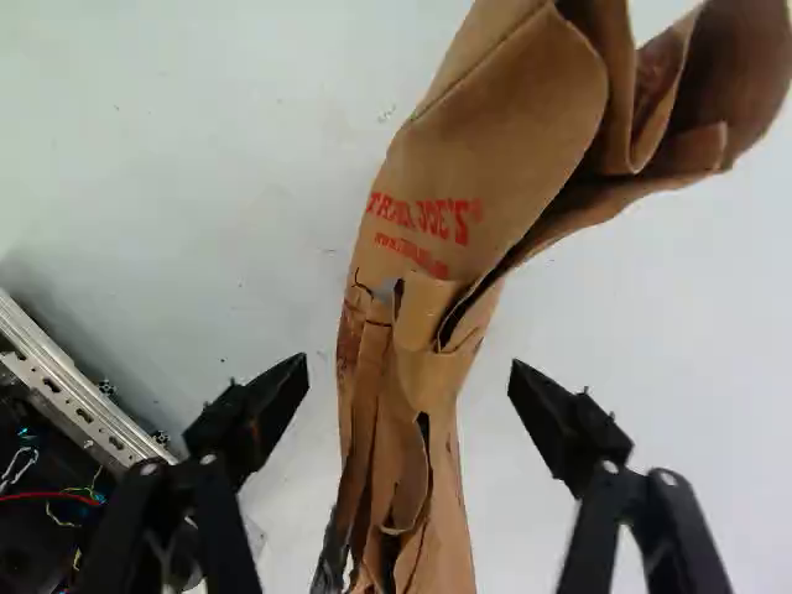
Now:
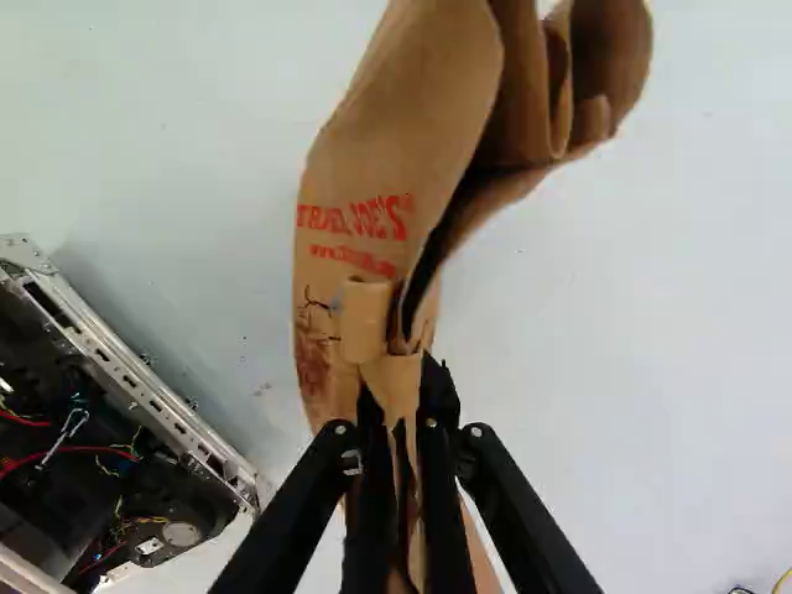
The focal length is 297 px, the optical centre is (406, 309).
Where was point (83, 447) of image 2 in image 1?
[31, 493]
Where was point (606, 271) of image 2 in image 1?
[645, 280]
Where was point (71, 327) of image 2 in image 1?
[13, 352]
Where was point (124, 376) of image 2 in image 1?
[77, 410]
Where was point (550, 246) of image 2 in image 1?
[580, 252]
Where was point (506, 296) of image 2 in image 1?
[527, 309]
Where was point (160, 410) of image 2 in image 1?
[121, 448]
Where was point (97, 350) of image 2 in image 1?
[44, 380]
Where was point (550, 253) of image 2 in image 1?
[580, 259]
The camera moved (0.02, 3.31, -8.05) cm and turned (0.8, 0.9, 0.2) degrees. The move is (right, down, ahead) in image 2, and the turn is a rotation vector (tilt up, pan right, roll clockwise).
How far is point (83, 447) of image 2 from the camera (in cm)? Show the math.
In image 1: (31, 493)
Lens distortion: too large to triangulate
Depth: about 39.3 cm
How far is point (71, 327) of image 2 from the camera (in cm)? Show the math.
In image 1: (13, 352)
Lens distortion: too large to triangulate
Depth: about 39.5 cm
